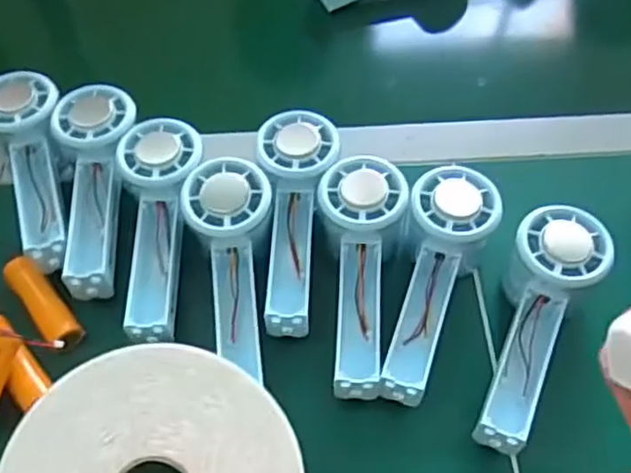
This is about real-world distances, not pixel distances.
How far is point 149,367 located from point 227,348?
0.223ft

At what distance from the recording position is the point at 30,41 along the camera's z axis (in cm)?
95.6

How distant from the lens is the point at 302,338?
0.431 metres

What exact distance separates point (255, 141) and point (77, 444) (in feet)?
0.715

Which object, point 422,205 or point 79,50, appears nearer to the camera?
point 422,205

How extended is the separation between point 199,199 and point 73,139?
0.103 m

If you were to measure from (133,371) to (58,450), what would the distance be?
0.185 ft

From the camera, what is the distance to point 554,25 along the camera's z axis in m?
1.397

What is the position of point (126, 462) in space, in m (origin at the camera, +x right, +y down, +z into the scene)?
(-0.102, 0.122, 0.364)

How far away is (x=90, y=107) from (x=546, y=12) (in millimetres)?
1169

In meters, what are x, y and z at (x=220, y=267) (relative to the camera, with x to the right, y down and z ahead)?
(-0.061, 0.020, 0.433)

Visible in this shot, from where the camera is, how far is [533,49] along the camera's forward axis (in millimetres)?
1452

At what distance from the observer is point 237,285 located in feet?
1.429

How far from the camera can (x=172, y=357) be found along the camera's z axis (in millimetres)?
375

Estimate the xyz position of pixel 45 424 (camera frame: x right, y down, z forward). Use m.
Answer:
(-0.147, 0.102, 0.366)

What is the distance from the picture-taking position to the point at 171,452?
366mm

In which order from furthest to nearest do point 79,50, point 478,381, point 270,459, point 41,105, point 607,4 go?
point 607,4, point 79,50, point 41,105, point 478,381, point 270,459

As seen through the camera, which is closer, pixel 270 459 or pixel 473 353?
pixel 270 459

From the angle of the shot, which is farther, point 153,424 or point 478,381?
point 478,381

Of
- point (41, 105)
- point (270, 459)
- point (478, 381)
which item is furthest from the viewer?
point (41, 105)

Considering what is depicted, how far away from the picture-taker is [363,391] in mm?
399

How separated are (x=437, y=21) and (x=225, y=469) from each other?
0.500 meters

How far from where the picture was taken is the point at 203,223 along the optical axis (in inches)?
16.58
